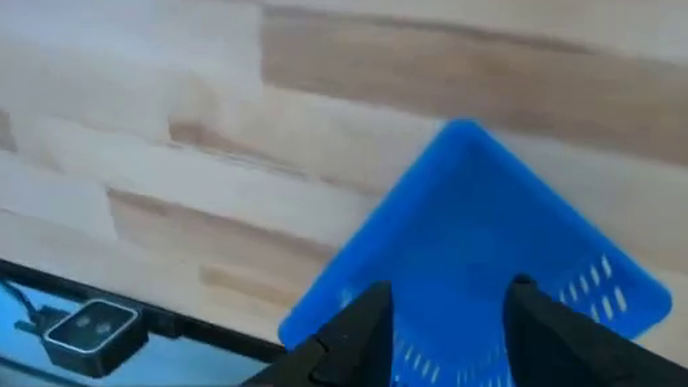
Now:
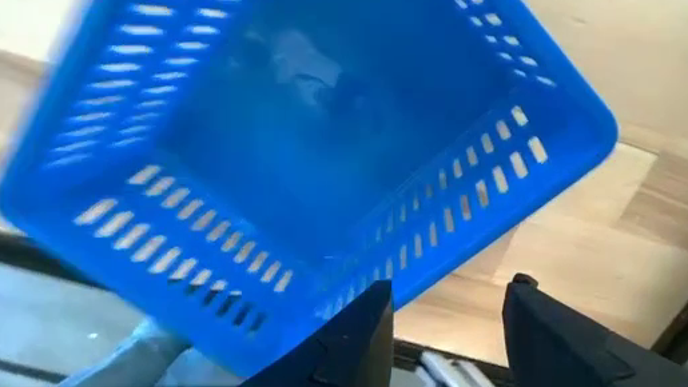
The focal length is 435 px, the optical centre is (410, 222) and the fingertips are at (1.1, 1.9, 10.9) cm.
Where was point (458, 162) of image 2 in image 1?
[563, 293]
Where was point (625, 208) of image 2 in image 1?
out of view
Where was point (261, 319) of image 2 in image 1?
out of view
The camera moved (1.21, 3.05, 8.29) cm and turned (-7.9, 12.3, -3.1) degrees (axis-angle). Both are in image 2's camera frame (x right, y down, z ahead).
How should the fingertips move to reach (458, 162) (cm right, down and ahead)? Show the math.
Same point in image 1: (563, 293)
Lens distortion: small
With the camera's turn undone = (563, 293) rotated by (7.9, -12.3, 3.1) degrees = (460, 235)
Disparity in y = 235 - 162 = 73 px
Pixels from centre = 235 - 222 = 13 px
Depth = (focal length × move down - pixels from centre × move ahead) / disparity = (435 × 3.05 - 13 × 8.29) / 73 = (1326.75 - 107.77) / 73 = 1218.98 / 73 = 16.7 cm
Right of the camera = (x - centre x) × depth / focal length = (458 - 410) × 16.7 / 435 = 1.8 cm
Down from the camera = (y - centre y) × depth / focal length = (162 - 222) × 16.7 / 435 = -2.3 cm
From the fingertips = (right, down, depth) - fingertips = (1.8, -2.3, 16.7) - (1.1, 1.9, 10.9) = (0.7, -4.2, 5.8) cm
Between the fingers? no
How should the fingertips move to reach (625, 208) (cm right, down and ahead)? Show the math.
Same point in image 1: out of view, so can't triangulate
Estimated depth ≈ 17.3 cm
Right of the camera = (x - centre x) × depth / focal length = (625 - 410) × 17.3 / 435 = 8.6 cm
Down from the camera = (y - centre y) × depth / focal length = (208 - 222) × 17.3 / 435 = -0.6 cm
From the fingertips = (right, down, depth) - fingertips = (8.6, -0.6, 17.3) - (1.1, 1.9, 10.9) = (7.5, -2.5, 6.4) cm
Between the fingers? no
